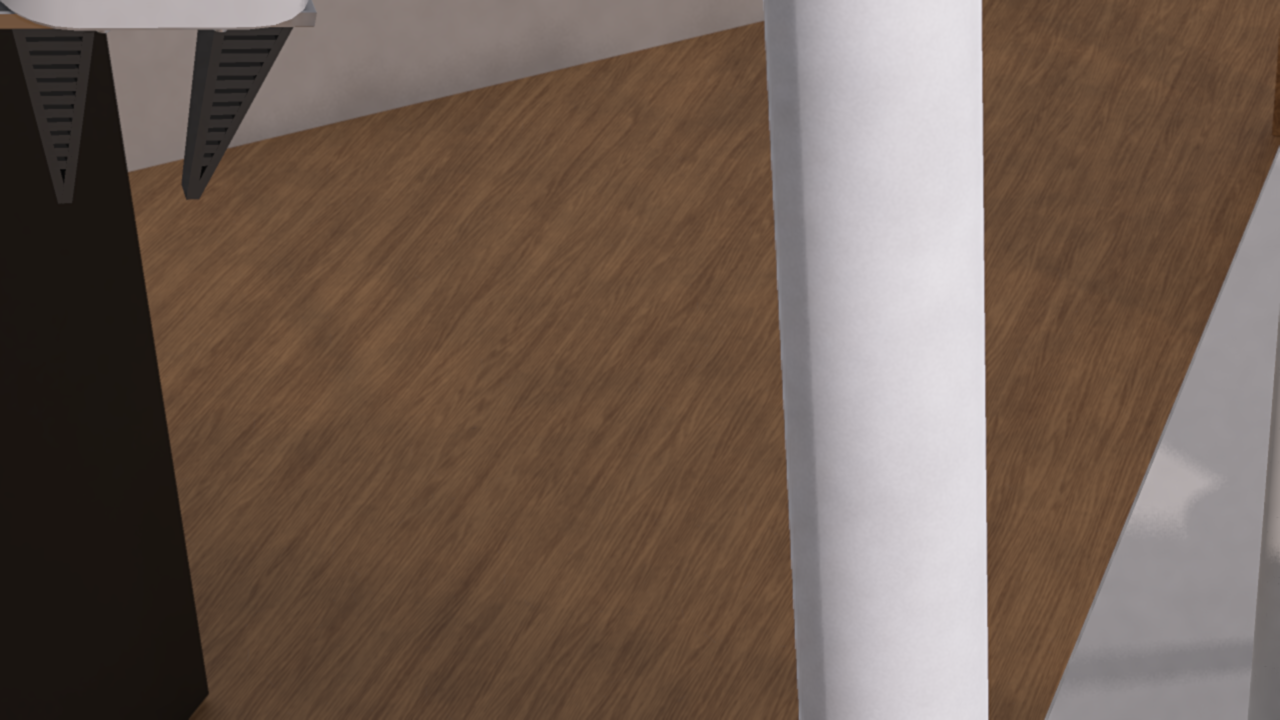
The distance between the lens and the spot at (520,177) is three hundred sixty-six centimetres.
Ranking the spot at (292,247) and the spot at (1234,550) by depth, the farther comes out as the spot at (292,247).
The spot at (1267,552) sits one hundred thirteen centimetres from the camera.
Weighing the spot at (882,328) against the spot at (98,615) for camera distance, the nearer is the spot at (882,328).
The photo places the spot at (1276,651) at a depth of one hundred fifteen centimetres.
The straight-line distance between the spot at (292,247) and the spot at (882,328) is two hundred ninety-two centimetres.
From the spot at (520,177) to the spot at (98,615) it is one hundred twenty-five centimetres.
